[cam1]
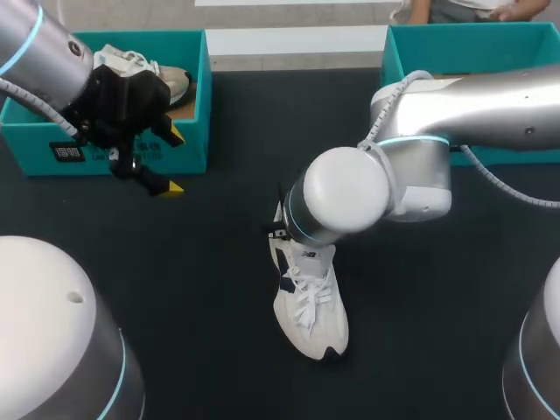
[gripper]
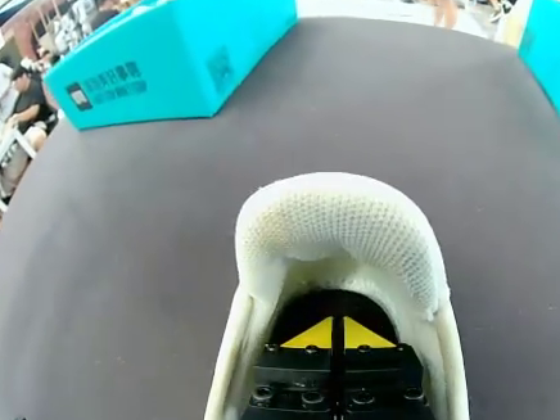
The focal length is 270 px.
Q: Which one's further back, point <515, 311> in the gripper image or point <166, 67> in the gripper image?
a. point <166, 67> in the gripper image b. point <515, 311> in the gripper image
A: a.
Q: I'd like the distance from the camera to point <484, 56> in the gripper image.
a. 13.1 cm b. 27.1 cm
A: b.
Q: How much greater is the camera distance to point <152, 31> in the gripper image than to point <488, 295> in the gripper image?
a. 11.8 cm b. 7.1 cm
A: b.
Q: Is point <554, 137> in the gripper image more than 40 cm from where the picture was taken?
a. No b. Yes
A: a.
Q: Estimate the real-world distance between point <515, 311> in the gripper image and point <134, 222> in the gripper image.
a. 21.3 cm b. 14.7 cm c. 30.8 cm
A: c.
